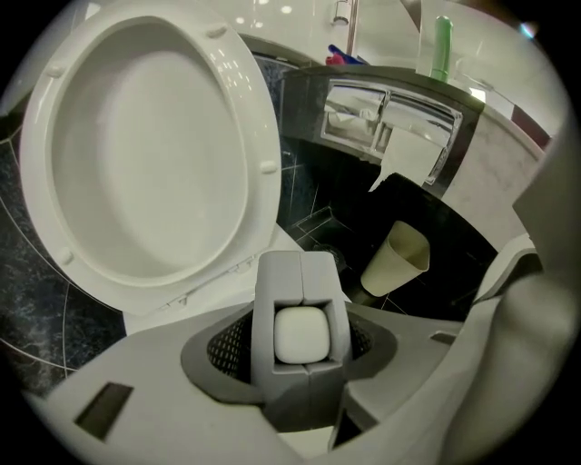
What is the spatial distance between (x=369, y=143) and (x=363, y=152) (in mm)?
26

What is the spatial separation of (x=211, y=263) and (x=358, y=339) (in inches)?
7.05

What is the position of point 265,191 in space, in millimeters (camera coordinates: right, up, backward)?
(-33, 61, -203)

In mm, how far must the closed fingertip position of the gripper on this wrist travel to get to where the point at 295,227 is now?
819

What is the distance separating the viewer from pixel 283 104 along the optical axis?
36.9cm

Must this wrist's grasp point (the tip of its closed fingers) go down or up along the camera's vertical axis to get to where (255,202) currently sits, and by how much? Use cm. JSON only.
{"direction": "up", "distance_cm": 9.3}

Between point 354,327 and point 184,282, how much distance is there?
211 mm

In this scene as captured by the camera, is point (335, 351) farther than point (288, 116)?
No

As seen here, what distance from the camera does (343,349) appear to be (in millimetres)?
64

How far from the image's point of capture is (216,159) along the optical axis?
15.1 cm

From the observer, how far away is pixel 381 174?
0.250m

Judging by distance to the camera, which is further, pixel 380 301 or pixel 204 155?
pixel 380 301

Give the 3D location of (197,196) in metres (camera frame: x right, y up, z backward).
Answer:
(-0.125, 0.048, -0.168)

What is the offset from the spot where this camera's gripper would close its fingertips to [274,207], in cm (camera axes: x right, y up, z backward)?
(-3.0, 9.3, -11.8)

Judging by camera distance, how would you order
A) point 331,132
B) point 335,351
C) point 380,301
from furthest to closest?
point 380,301 > point 331,132 > point 335,351

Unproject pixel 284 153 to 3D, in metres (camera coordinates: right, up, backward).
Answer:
(-0.012, 0.320, -0.518)

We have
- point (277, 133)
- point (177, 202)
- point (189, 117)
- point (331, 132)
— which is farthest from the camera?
point (331, 132)

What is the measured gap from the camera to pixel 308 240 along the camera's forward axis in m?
0.859

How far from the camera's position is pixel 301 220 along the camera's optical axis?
0.943 meters

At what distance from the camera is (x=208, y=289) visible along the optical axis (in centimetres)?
22.3

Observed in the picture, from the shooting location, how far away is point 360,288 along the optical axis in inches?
25.22

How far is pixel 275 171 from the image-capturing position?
0.202m

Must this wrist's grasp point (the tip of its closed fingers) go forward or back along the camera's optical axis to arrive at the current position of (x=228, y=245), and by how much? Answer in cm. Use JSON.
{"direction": "forward", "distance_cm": 5.2}

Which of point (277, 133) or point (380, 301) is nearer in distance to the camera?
point (277, 133)

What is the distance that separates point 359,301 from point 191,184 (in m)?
0.775

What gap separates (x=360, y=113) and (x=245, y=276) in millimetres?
434

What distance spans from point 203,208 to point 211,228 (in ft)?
0.101
